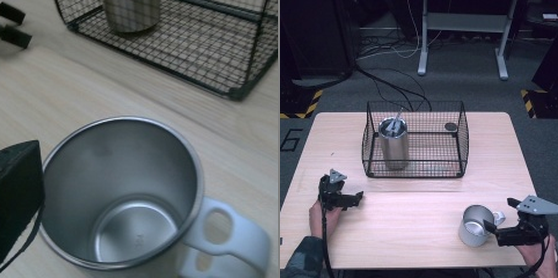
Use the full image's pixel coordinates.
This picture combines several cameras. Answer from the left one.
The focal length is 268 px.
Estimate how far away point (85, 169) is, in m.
0.194
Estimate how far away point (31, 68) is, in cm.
38.6
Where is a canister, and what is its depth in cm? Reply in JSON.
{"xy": [131, 3], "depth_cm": 37.0}
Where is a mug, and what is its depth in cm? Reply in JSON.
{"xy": [123, 186], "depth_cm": 22.2}
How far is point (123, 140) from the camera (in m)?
0.194
